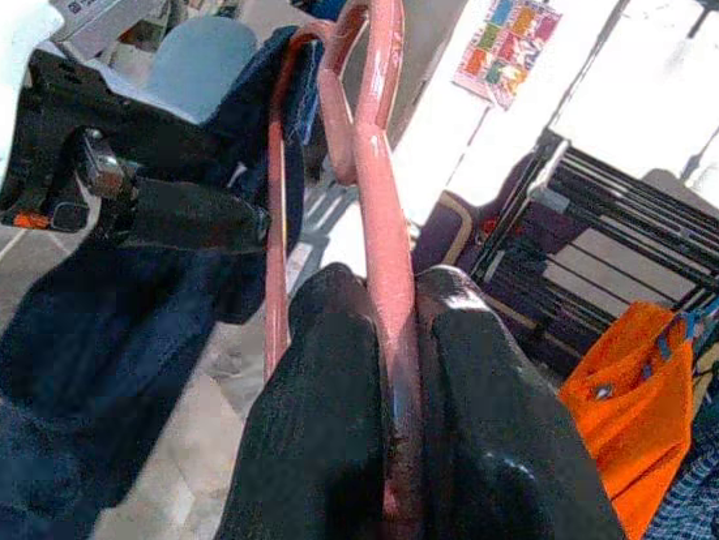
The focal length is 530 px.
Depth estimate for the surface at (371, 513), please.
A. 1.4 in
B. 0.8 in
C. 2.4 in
C
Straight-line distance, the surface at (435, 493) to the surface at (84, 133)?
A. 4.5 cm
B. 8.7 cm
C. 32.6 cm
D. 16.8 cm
D
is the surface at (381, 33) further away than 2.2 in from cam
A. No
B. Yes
B
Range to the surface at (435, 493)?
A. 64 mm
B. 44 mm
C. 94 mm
A
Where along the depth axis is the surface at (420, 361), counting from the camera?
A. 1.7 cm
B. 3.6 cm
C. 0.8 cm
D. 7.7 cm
D
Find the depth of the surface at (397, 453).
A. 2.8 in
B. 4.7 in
A
